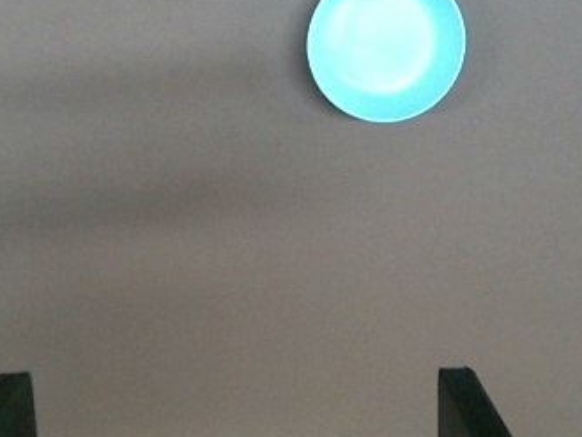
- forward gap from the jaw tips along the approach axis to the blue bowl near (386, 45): 401 mm
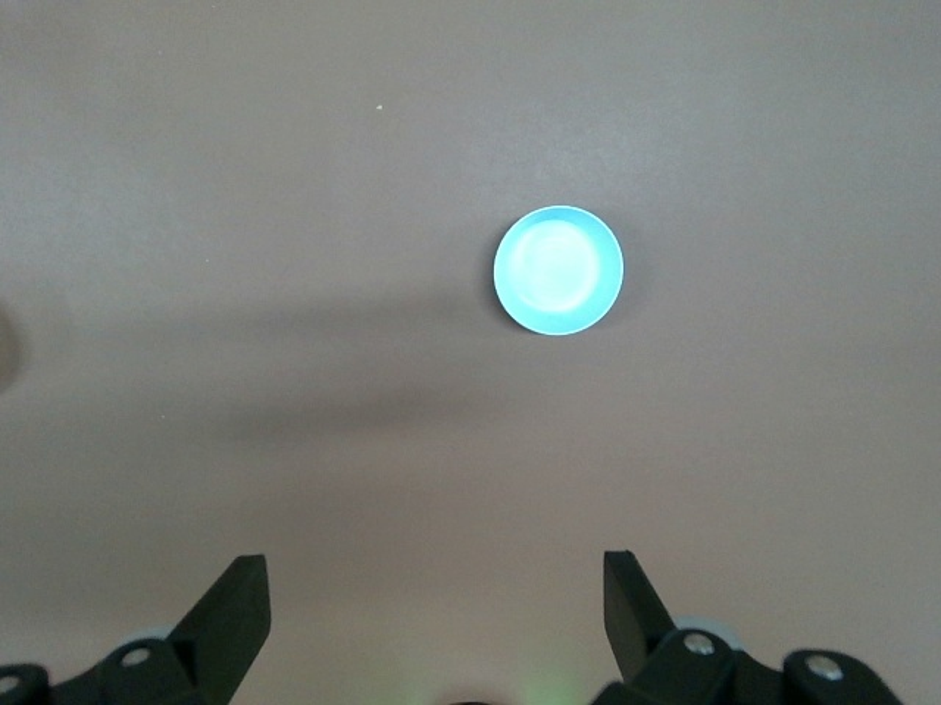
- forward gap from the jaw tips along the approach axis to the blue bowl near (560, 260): 409 mm
